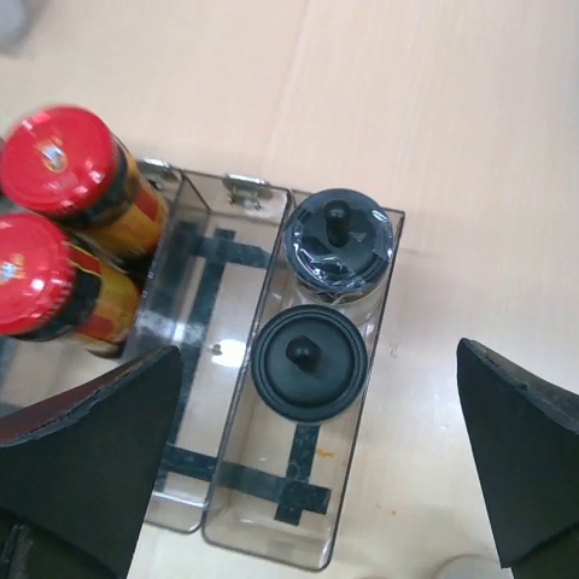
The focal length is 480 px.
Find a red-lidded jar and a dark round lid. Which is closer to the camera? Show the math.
Red-lidded jar: pixel (27, 282), depth ≈ 24.0 cm
Dark round lid: pixel (309, 355), depth ≈ 21.8 cm
Depths: 21.8 < 24.0
Closer: dark round lid
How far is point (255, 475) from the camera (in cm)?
33.9
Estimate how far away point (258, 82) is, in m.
0.426
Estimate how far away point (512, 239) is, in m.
0.374
